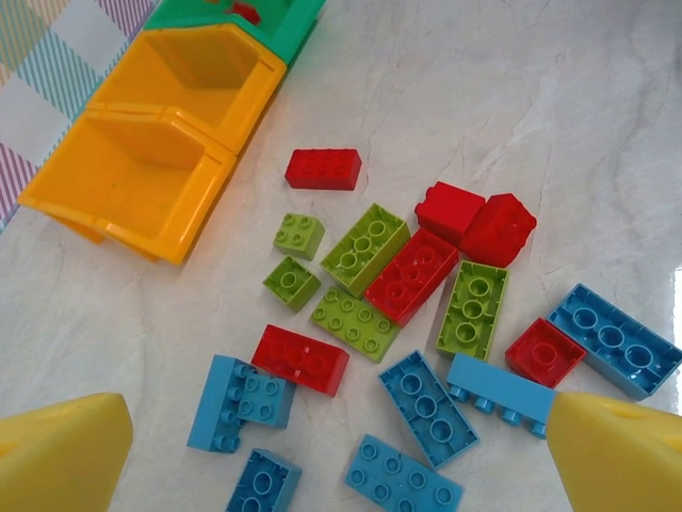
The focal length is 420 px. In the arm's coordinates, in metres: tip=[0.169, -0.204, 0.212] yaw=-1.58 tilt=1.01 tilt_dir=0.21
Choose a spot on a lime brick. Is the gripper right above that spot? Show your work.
Lime brick: at (364, 246)
Going straight down, the gripper lands at: (440, 464)
Error right in the picture ≈ -0.036 m
Error up in the picture ≈ 0.148 m
Picture right, in the arm's axes = (cos(yaw), sin(yaw)) = (cos(-1.58), sin(-1.58)) = (-0.009, -1.000)
Picture up, in the arm's axes = (-sin(yaw), cos(yaw)) = (1.000, -0.009)
Move = error right × picture right + error up × picture up = -0.036 × (-0.009, -1.000) + 0.148 × (1.000, -0.009) = (0.148, 0.035) m
Goal = tip + move = (0.169, -0.204) + (0.148, 0.035) = (0.317, -0.169) m
Distance to move = √(0.148² + 0.035²) = 0.152 m
Lined up (within 0.02 m)? 0.152 ≥ 0.02, so no
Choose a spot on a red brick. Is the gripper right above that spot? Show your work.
Red brick: at (323, 169)
Going straight down, the gripper lands at: (440, 464)
Error right in the picture ≈ -0.071 m
Error up in the picture ≈ 0.235 m
Picture right, in the arm's axes = (cos(yaw), sin(yaw)) = (cos(-1.58), sin(-1.58)) = (-0.009, -1.000)
Picture up, in the arm's axes = (-sin(yaw), cos(yaw)) = (1.000, -0.009)
Move = error right × picture right + error up × picture up = -0.071 × (-0.009, -1.000) + 0.235 × (1.000, -0.009) = (0.236, 0.069) m
Goal = tip + move = (0.169, -0.204) + (0.236, 0.069) = (0.405, -0.135) m
Distance to move = √(0.236² + 0.069²) = 0.246 m
Lined up (within 0.02 m)? 0.246 ≥ 0.02, so no
